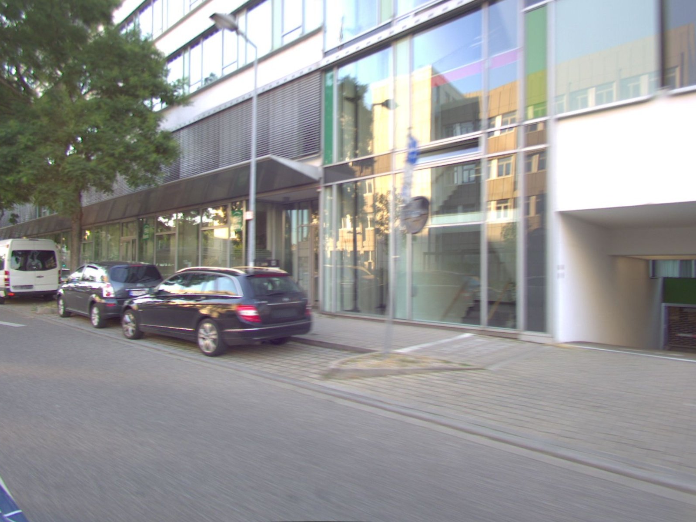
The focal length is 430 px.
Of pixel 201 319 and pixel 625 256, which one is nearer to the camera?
pixel 201 319

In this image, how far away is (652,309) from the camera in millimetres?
18805

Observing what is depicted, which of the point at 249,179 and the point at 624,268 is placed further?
the point at 624,268

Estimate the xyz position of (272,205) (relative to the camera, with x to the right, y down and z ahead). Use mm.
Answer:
(-2714, -1903, 15268)

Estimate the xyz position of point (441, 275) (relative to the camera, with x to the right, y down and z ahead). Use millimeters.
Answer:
(2584, 396, 12251)

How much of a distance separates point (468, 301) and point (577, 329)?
439cm

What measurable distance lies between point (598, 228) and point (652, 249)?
1778 mm

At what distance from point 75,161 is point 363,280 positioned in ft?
27.5

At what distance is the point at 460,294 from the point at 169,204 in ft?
36.5

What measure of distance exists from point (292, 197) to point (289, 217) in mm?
1497

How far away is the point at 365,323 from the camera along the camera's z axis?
35.1 ft

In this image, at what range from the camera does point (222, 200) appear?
49.3ft

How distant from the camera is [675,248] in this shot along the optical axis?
1132 centimetres

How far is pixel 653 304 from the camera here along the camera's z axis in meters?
19.0

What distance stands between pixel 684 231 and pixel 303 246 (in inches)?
408

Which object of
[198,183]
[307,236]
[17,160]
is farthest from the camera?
[307,236]

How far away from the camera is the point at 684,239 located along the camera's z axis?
1122cm

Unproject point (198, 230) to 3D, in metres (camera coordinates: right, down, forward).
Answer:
(-5.59, -1.11, 15.87)

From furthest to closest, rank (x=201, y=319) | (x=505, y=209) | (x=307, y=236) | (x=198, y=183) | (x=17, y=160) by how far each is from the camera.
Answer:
1. (x=307, y=236)
2. (x=198, y=183)
3. (x=17, y=160)
4. (x=505, y=209)
5. (x=201, y=319)

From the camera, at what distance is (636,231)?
11.8 metres

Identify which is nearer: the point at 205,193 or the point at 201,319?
the point at 201,319

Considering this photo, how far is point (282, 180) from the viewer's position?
1211 centimetres

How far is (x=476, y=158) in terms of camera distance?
30.1 feet
